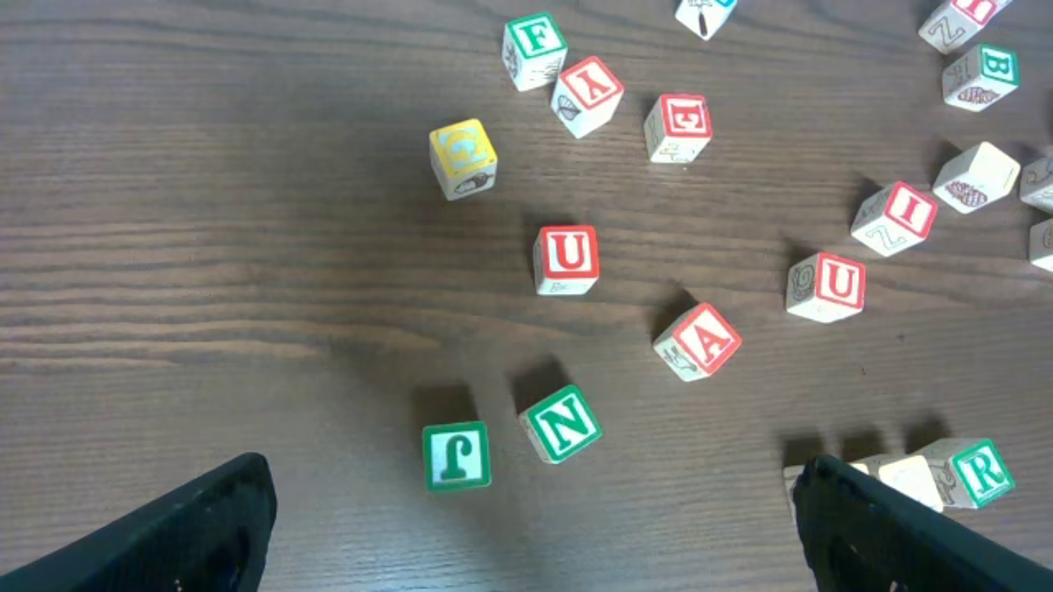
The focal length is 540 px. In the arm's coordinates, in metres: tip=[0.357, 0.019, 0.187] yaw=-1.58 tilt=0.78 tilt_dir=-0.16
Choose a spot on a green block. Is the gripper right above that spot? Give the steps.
Green block: at (454, 441)
Where the gripper would land: (475, 476)
Gap right in the picture ≈ -0.010 m
Gap up in the picture ≈ 0.015 m
Picture right, in the arm's axes = (cos(yaw), sin(yaw)) = (cos(-1.58), sin(-1.58)) = (-0.009, -1.000)
Picture up, in the arm's axes = (-sin(yaw), cos(yaw)) = (1.000, -0.009)
Move = gap right × picture right + gap up × picture up = -0.010 × (-0.009, -1.000) + 0.015 × (1.000, -0.009) = (0.015, 0.010) m
Goal = tip + move = (0.357, 0.019) + (0.015, 0.010) = (0.372, 0.029) m
Distance to move = √(0.015² + 0.010²) = 0.018 m
Lined up (within 0.02 m)? 0.018 < 0.02, so yes
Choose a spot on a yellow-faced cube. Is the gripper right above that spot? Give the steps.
Yellow-faced cube: at (463, 148)
Where the gripper would land: (475, 476)
Gap right in the picture ≈ -0.015 m
Gap up in the picture ≈ 0.172 m
Picture right, in the arm's axes = (cos(yaw), sin(yaw)) = (cos(-1.58), sin(-1.58)) = (-0.009, -1.000)
Picture up, in the arm's axes = (-sin(yaw), cos(yaw)) = (1.000, -0.009)
Move = gap right × picture right + gap up × picture up = -0.015 × (-0.009, -1.000) + 0.172 × (1.000, -0.009) = (0.172, 0.013) m
Goal = tip + move = (0.357, 0.019) + (0.172, 0.013) = (0.529, 0.032) m
Distance to move = √(0.172² + 0.013²) = 0.172 m
Lined up (within 0.02 m)? 0.172 ≥ 0.02, so no
